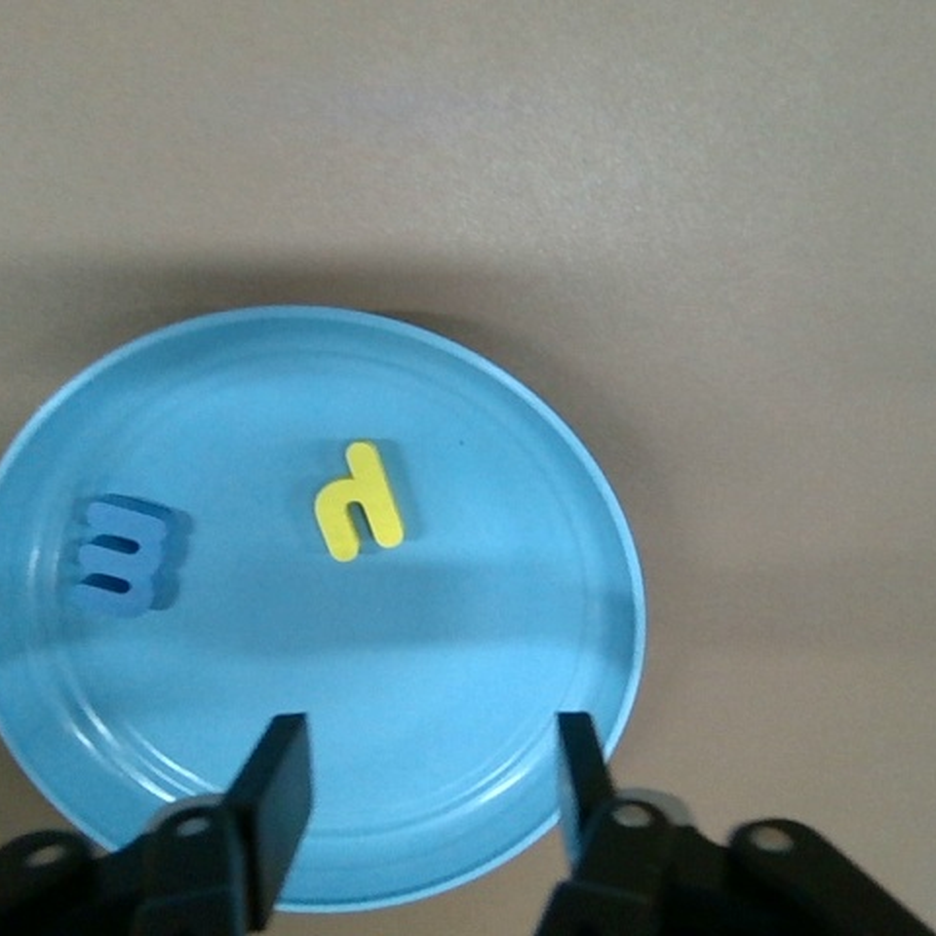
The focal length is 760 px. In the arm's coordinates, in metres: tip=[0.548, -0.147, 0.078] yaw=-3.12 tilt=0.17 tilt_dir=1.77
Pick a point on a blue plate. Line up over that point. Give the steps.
Blue plate: pixel (194, 570)
Spot straight below the gripper: (437, 588)
Gap right in the image ≈ -0.076 m
Gap up in the image ≈ 0.009 m
Image right, in the arm's axes = (cos(yaw), sin(yaw)) = (cos(-3.12), sin(-3.12)) = (-1.000, -0.022)
Image up, in the arm's axes = (-sin(yaw), cos(yaw)) = (0.022, -1.000)
Move = gap right · image right + gap up · image up = -0.076 · (-1.000, -0.022) + 0.009 · (0.022, -1.000) = (0.076, -0.007) m
Target = tip + move = (0.548, -0.147) + (0.076, -0.007) = (0.624, -0.154) m
Length of the move = √(0.076² + (-0.007)²) = 0.076 m
Lined up before the move (within 0.02 m)? 0.076 ≥ 0.02, so no
